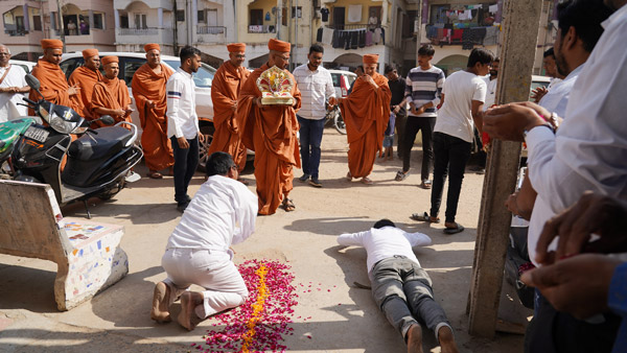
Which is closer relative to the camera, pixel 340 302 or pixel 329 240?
pixel 340 302

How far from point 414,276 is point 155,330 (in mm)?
1687

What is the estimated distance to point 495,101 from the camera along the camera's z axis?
2418mm

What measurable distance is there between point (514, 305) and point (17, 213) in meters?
3.44

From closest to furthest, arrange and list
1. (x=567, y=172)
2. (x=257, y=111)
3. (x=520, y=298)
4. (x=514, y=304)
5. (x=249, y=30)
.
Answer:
(x=567, y=172)
(x=520, y=298)
(x=514, y=304)
(x=257, y=111)
(x=249, y=30)

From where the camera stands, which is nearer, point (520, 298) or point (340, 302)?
point (520, 298)

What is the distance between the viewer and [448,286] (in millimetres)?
3324

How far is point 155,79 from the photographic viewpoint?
637 centimetres

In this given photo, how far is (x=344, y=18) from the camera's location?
82.8 feet

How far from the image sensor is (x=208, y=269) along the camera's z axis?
2789 millimetres

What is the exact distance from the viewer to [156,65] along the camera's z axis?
20.9 ft

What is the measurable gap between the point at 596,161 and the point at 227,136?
5331mm

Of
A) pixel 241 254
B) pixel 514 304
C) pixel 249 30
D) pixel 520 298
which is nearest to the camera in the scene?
pixel 520 298

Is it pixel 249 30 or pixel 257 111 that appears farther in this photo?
pixel 249 30

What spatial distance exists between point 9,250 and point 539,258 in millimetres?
3264

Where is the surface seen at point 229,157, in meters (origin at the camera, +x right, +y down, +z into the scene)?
(-0.62, -0.14, 3.17)

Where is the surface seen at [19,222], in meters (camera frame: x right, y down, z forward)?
(-1.94, 0.31, 2.86)

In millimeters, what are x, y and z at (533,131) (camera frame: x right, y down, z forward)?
(700, -145, 1378)

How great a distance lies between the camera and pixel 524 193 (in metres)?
1.60

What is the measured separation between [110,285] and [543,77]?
8057 millimetres

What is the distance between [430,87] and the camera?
6488mm

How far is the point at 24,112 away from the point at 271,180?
3997 millimetres

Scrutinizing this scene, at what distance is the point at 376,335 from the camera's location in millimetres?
2676
